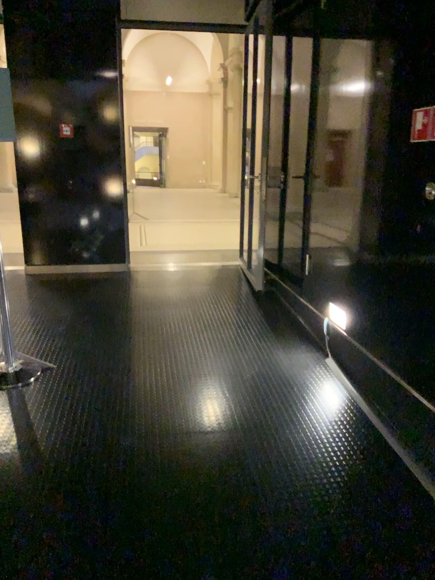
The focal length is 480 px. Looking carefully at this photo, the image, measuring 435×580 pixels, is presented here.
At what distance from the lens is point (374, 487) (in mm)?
2154

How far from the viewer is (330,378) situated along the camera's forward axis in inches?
122

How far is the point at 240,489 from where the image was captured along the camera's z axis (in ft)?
6.97

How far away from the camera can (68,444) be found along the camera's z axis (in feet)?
7.89

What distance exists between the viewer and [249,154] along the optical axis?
4230 millimetres

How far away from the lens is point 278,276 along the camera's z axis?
4.34 meters

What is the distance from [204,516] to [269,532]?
0.27 metres

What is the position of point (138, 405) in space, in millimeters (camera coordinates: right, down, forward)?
(-445, 692, 2748)

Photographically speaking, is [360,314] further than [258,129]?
No

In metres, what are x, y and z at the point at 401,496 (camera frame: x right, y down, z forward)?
(0.80, 0.93, 2.11)

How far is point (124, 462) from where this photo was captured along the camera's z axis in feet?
7.47

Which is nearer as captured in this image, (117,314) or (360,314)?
(360,314)

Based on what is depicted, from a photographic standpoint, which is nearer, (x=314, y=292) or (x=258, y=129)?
(x=314, y=292)

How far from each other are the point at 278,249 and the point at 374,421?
6.64 feet

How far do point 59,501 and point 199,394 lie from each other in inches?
41.4

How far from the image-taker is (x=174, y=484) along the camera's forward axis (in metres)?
2.14

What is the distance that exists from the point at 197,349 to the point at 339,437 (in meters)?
1.29

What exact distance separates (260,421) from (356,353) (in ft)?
2.64

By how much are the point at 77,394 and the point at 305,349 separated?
1.65 meters

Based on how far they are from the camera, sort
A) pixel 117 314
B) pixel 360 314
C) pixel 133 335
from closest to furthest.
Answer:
pixel 360 314, pixel 133 335, pixel 117 314

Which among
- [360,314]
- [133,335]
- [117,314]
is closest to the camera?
[360,314]

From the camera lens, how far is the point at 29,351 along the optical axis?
333 centimetres

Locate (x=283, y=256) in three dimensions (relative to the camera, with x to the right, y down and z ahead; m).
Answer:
(0.60, -0.25, 4.34)
